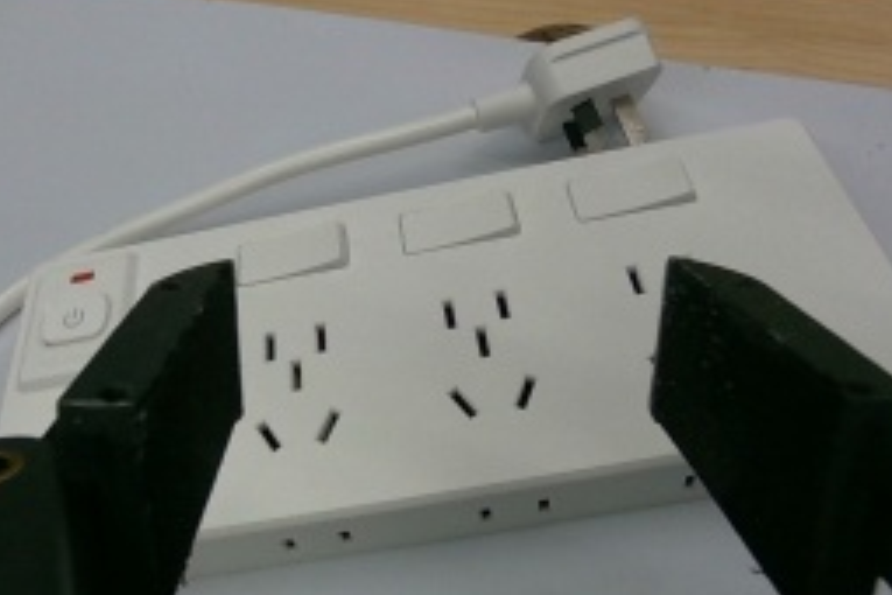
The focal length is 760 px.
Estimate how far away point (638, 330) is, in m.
0.17
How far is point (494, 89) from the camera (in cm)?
25.9
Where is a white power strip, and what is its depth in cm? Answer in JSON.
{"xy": [449, 306], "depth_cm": 18.2}
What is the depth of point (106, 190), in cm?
26.5
